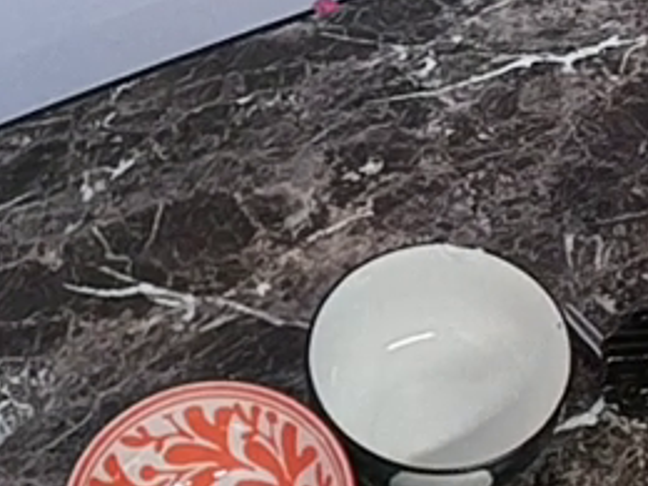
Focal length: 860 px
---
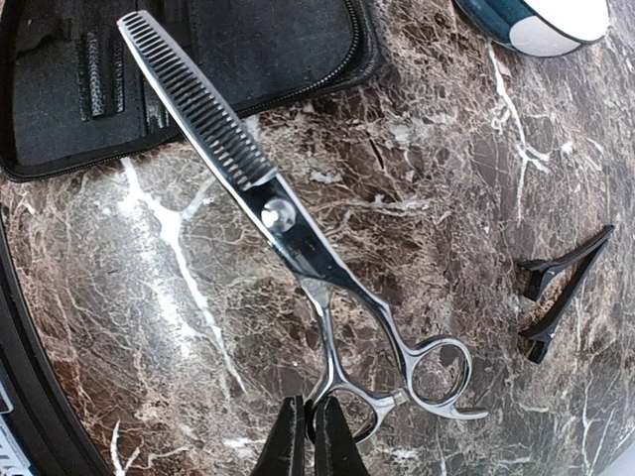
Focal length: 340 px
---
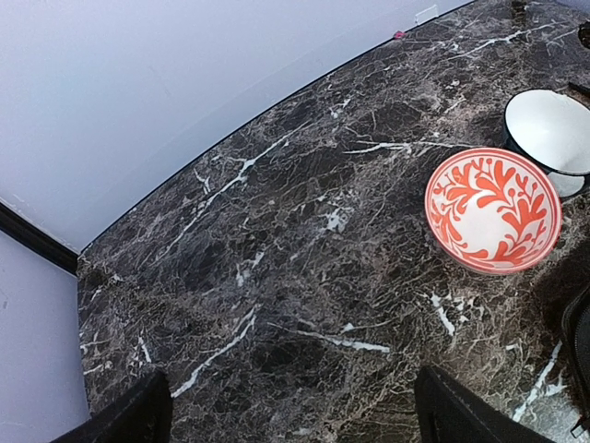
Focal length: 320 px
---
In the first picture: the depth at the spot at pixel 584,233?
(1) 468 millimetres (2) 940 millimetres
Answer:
(1) 468 millimetres
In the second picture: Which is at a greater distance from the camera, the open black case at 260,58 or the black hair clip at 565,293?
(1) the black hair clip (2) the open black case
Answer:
(1) the black hair clip
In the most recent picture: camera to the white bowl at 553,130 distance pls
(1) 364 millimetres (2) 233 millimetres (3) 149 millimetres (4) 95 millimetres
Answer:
(2) 233 millimetres
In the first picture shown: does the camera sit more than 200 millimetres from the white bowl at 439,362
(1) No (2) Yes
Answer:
(2) Yes
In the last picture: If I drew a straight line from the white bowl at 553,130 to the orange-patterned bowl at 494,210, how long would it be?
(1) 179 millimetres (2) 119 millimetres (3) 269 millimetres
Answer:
(2) 119 millimetres
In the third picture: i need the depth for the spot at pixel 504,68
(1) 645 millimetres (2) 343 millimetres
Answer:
(2) 343 millimetres
